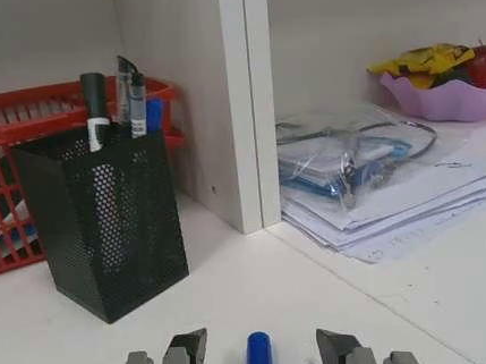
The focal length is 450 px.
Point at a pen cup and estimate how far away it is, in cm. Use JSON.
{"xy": [104, 223], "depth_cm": 26.3}
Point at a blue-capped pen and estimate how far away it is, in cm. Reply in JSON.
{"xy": [257, 355], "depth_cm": 22.7}
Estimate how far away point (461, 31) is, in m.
0.756
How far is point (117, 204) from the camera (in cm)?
26.6
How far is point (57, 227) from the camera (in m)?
0.273
